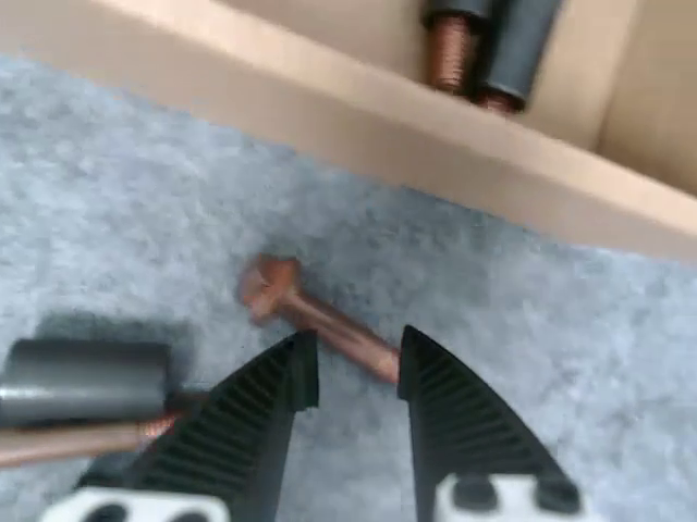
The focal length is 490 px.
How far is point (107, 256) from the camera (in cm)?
12.5
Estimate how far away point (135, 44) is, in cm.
7.3
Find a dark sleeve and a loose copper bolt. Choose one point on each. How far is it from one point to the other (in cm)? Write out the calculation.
Dark sleeve: pixel (88, 378), depth ≈ 11.3 cm
Loose copper bolt: pixel (295, 306), depth ≈ 12.8 cm
Gap across the image ≈ 4.8 cm
Depth gap = 12.8 − 11.3 = 1.5 cm
Straight-line distance = √(gap across the image² + depth gap²) = √(4.8² + 1.5²) = 5.0 cm
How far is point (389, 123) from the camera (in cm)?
7.4
